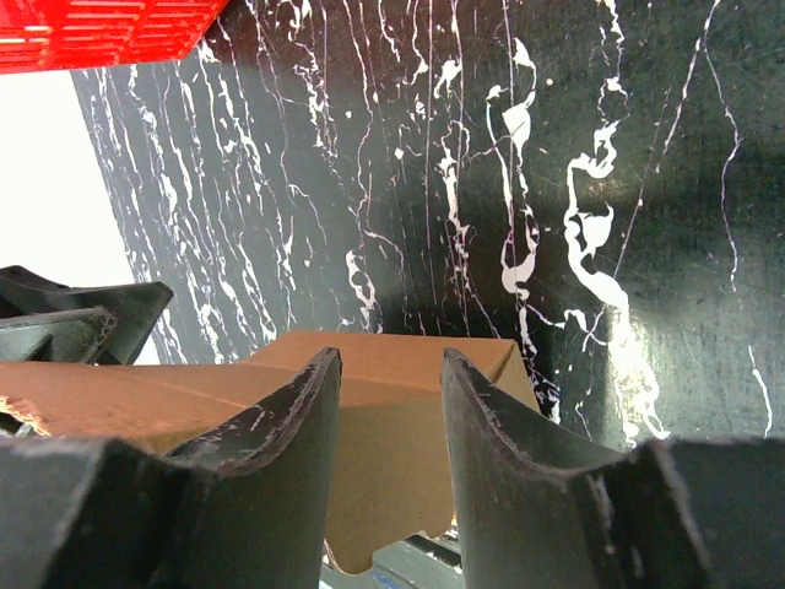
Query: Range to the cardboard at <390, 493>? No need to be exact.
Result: 17 cm
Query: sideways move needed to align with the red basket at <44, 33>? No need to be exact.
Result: 22 cm to the left
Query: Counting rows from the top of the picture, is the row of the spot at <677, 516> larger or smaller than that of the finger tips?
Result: larger
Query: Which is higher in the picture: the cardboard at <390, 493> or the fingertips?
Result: the fingertips
